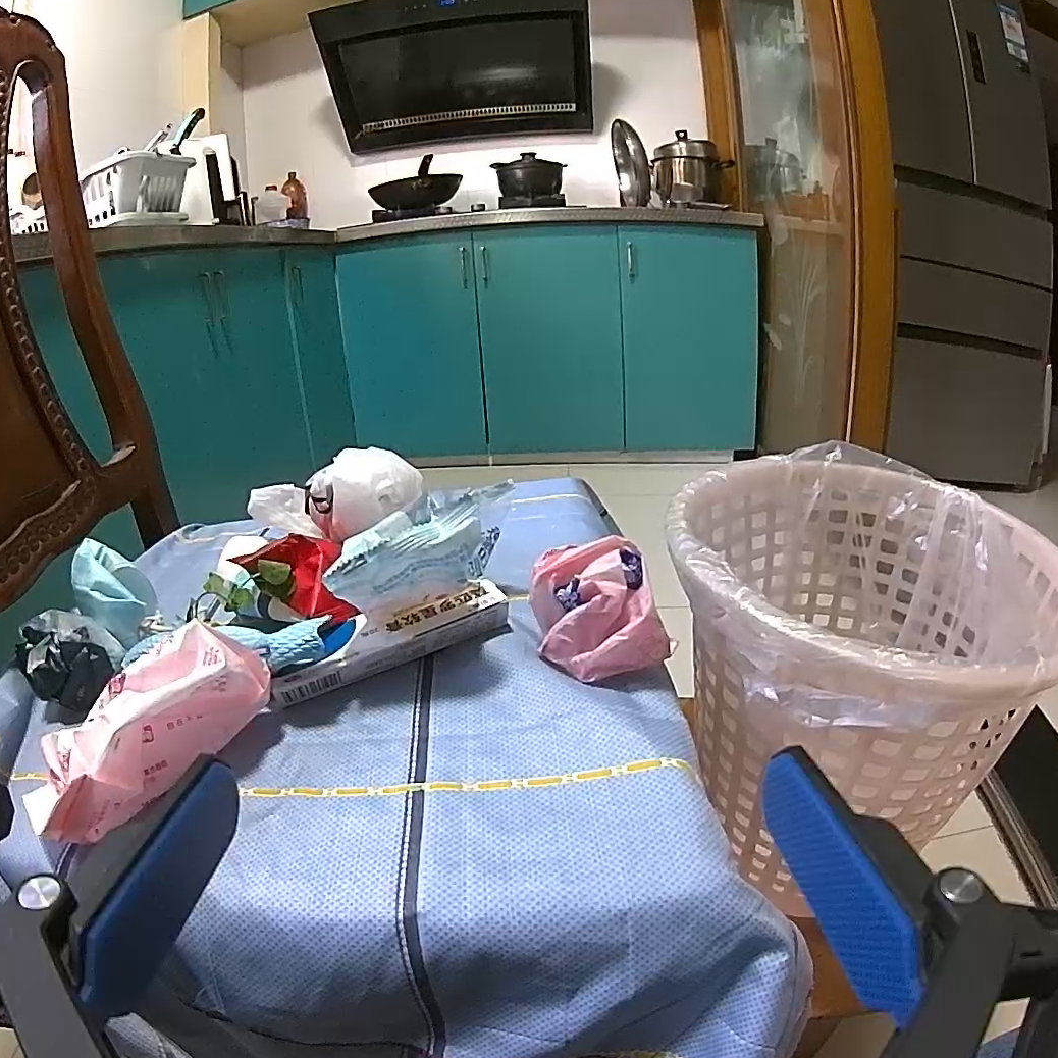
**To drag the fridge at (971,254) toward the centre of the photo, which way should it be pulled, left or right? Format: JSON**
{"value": "left"}

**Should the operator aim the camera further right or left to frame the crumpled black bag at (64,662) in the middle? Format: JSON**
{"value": "left"}

